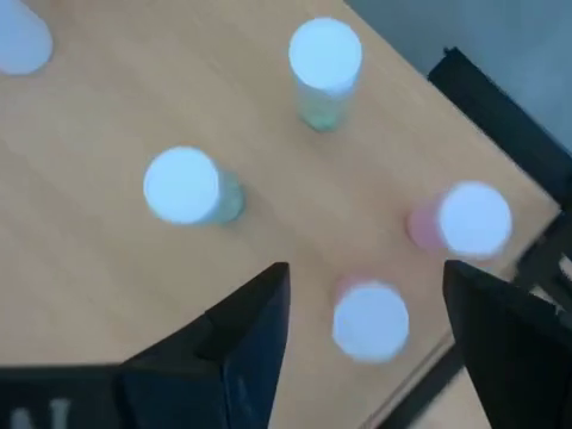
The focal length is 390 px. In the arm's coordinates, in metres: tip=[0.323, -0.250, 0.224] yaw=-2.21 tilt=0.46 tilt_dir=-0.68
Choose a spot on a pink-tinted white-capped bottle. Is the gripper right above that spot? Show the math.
Pink-tinted white-capped bottle: at (372, 321)
Going straight down, the gripper lands at: (352, 265)
Gap right in the image ≈ 0.003 m
Gap up in the image ≈ -0.017 m
Image right, in the arm's axes = (cos(yaw), sin(yaw)) = (cos(-2.21), sin(-2.21)) = (-0.597, -0.803)
Image up, in the arm's axes = (-sin(yaw), cos(yaw)) = (0.803, -0.597)
Move = gap right × image right + gap up × image up = 0.003 × (-0.597, -0.803) + (-0.017) × (0.803, -0.597) = (-0.015, 0.008) m
Target = tip + move = (0.323, -0.250) + (-0.015, 0.008) = (0.308, -0.242) m
Length of the move = √((-0.015)² + 0.008²) = 0.017 m
Lined up (within 0.02 m)? 0.017 < 0.02, so yes
